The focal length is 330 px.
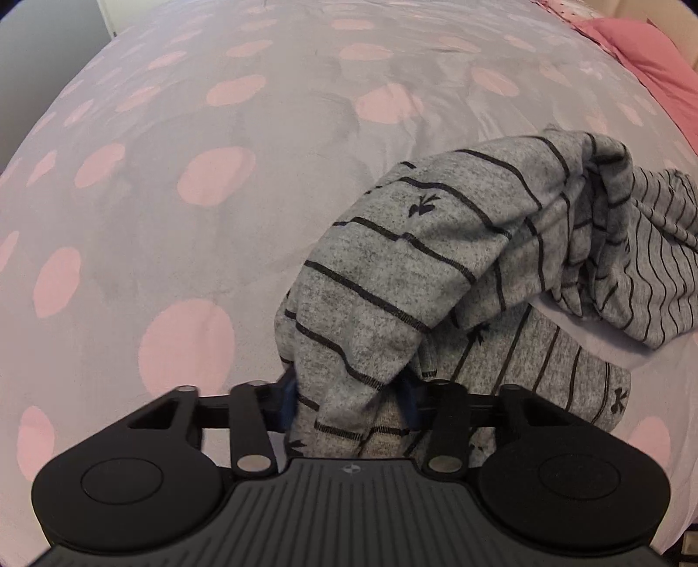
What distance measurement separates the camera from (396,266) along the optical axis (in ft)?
0.391

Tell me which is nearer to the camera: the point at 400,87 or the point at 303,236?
the point at 303,236

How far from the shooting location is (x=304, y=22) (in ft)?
1.416

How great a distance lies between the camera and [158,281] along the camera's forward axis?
0.206 meters

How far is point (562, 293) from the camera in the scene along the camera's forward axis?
0.189 m

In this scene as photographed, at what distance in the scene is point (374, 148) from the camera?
0.261 metres

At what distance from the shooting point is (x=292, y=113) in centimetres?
28.7

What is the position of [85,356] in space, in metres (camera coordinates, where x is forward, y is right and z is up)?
(0.183, -0.203, -0.049)

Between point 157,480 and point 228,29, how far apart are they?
2.312ft

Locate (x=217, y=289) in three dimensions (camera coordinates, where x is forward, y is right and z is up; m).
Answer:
(0.204, -0.089, 0.001)

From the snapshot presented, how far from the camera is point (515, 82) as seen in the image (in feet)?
1.127

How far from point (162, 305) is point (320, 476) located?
0.622 ft

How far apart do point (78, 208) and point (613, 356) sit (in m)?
0.514

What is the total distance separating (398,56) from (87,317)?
465mm

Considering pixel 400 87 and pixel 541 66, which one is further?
pixel 541 66

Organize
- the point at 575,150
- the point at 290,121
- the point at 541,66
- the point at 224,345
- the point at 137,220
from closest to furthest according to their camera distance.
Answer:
1. the point at 575,150
2. the point at 224,345
3. the point at 137,220
4. the point at 290,121
5. the point at 541,66

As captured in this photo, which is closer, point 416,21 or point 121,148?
point 121,148

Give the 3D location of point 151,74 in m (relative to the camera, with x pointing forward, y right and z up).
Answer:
(0.376, -0.336, 0.363)

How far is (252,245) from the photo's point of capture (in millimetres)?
219

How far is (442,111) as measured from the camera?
0.960ft

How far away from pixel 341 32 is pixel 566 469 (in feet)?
1.900

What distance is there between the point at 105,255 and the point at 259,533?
0.272m

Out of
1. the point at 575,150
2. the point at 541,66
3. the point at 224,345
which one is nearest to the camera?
the point at 575,150
